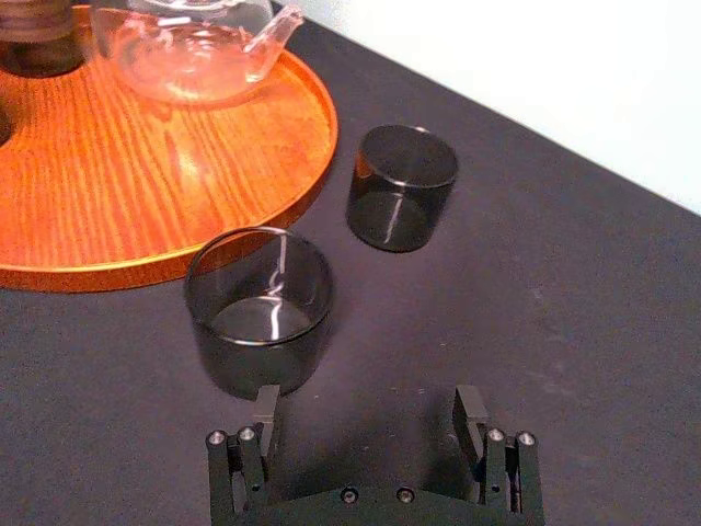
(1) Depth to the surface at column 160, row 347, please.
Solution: 22.2 cm.
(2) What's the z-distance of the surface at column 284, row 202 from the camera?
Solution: 30.0 cm.
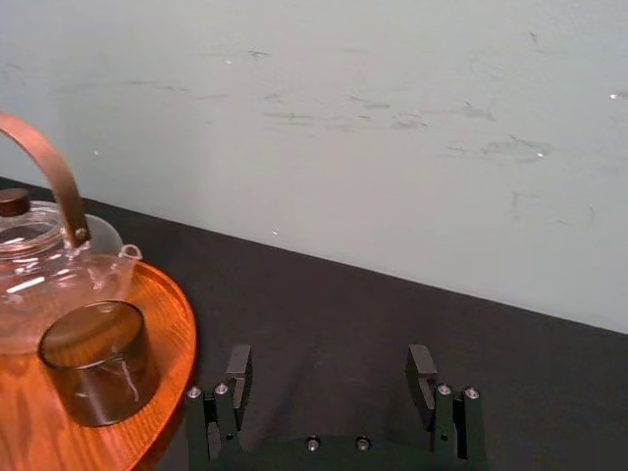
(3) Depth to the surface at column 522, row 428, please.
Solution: 27.6 cm.
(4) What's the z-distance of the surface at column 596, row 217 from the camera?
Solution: 33.1 cm.
